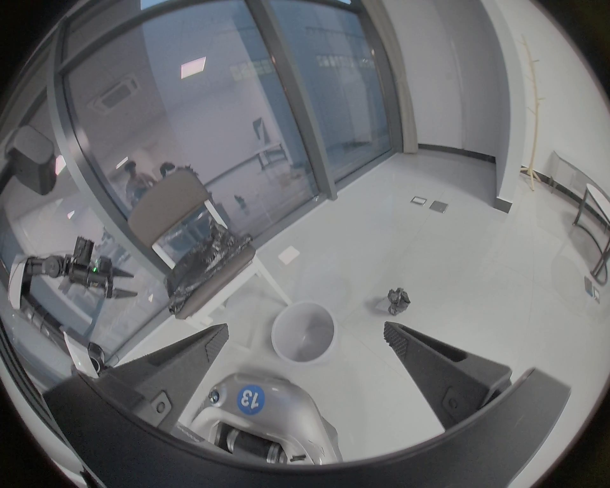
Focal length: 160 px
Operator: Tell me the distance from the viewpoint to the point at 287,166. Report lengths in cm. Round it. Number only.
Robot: 130
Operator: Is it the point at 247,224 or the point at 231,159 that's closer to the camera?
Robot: point at 231,159
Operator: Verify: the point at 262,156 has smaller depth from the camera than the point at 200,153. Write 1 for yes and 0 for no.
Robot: 0
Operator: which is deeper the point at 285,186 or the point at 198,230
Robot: point at 285,186
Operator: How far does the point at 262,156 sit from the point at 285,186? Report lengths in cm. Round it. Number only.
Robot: 32
